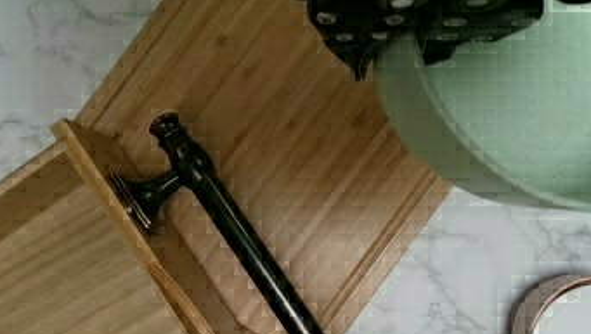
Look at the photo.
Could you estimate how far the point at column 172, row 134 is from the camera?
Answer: 15.2 inches.
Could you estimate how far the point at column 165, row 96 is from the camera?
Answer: 18.5 inches.
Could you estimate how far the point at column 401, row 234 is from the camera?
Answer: 17.9 inches.
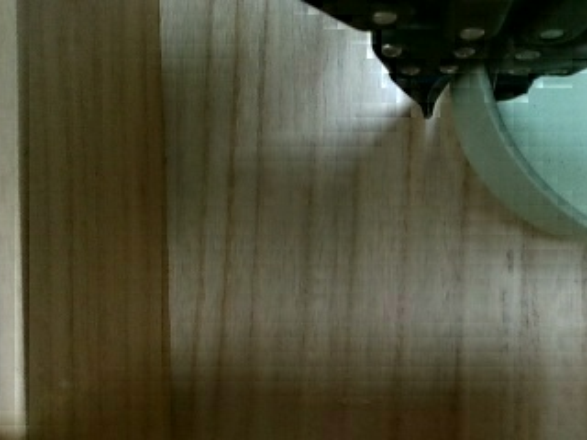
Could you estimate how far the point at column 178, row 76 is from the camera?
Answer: 8.6 inches.
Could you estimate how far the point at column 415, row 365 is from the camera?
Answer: 8.0 inches.
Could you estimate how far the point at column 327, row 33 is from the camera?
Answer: 8.3 inches.
